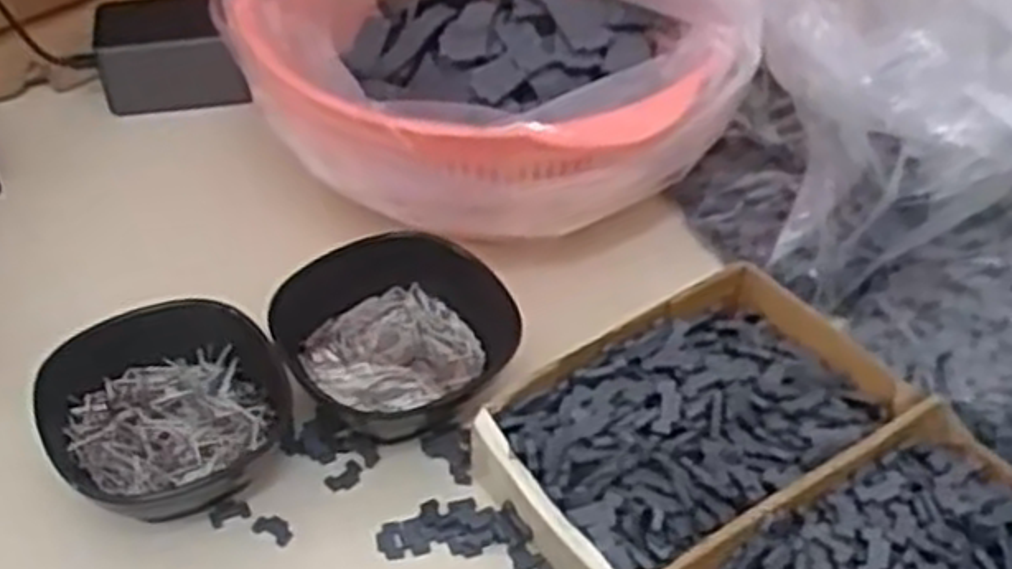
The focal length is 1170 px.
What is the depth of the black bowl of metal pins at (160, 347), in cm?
53.6
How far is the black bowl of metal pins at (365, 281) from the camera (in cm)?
56.1
